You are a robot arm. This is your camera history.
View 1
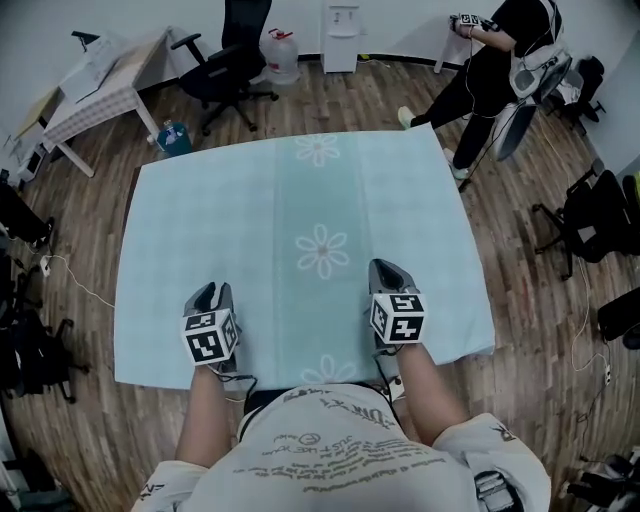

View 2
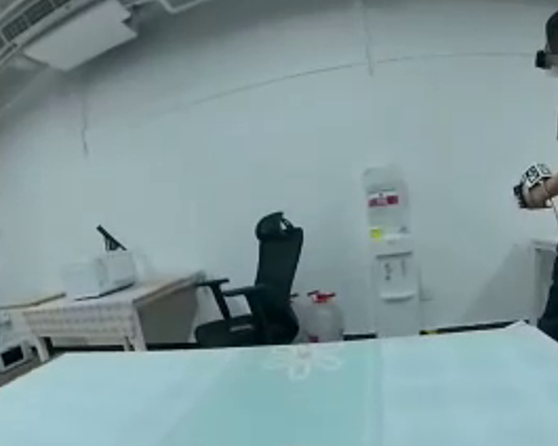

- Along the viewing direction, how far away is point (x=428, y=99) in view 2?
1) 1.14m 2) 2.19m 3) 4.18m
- 2
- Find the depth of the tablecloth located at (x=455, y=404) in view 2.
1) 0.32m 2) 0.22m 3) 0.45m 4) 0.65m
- 1
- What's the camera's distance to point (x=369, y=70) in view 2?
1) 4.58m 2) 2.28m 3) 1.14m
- 2
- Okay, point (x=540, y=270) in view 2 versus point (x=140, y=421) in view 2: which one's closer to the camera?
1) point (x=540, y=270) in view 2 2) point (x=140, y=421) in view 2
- 2
